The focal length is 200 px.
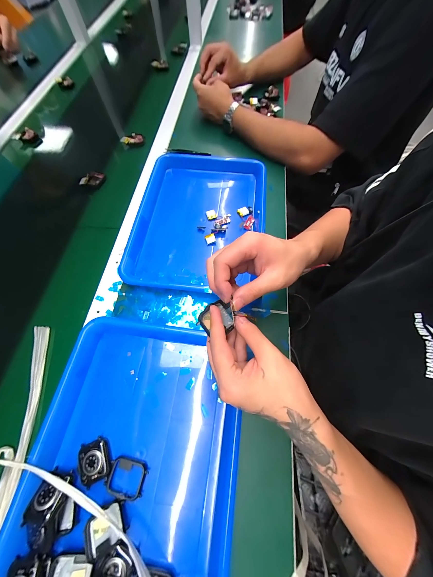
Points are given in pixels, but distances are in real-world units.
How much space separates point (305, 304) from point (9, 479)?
0.51 metres

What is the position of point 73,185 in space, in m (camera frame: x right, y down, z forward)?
(-0.807, -0.580, 1.117)

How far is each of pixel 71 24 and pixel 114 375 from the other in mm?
1233

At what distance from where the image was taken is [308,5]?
114.9cm

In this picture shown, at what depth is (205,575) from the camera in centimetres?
21.9

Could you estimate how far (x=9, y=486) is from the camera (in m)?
0.24

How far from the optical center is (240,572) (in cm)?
23.3

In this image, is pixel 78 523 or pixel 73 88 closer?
pixel 78 523

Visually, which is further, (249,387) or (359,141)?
(359,141)

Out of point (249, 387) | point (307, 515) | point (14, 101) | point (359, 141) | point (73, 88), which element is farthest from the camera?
point (14, 101)

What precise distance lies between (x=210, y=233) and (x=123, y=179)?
27.8cm

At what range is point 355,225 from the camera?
31.4 cm

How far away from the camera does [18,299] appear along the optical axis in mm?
876

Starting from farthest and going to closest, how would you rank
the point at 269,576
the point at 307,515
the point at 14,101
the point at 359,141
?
1. the point at 14,101
2. the point at 307,515
3. the point at 359,141
4. the point at 269,576

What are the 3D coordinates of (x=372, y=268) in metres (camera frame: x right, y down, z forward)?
(0.209, -0.027, 0.266)

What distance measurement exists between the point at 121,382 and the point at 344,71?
2.460 ft

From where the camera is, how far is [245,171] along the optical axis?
1.503ft

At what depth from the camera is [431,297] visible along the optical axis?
191mm

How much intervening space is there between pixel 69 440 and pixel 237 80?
868mm

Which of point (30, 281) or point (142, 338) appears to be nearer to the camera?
point (142, 338)

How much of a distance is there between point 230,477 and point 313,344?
0.24 m

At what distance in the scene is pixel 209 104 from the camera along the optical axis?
1.646 ft

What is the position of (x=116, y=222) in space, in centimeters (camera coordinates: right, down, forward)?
(-23.9, -16.0, 47.6)
